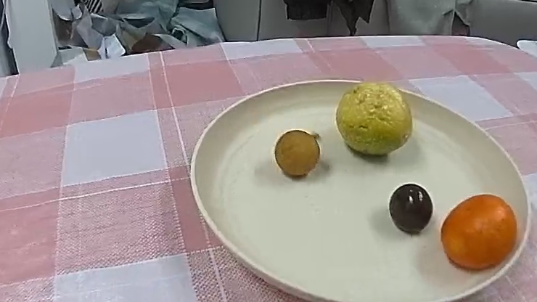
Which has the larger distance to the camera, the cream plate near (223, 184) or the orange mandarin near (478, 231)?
The more distant is the cream plate.
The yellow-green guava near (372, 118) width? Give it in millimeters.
Around 48 mm across.
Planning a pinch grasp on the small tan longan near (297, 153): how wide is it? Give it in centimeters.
About 3 cm, judging by the image.
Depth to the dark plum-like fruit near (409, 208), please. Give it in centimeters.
Depth: 23 cm.
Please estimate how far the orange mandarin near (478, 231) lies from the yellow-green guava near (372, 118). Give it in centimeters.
approx 10 cm
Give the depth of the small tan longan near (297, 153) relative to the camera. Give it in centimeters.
26 cm or so.
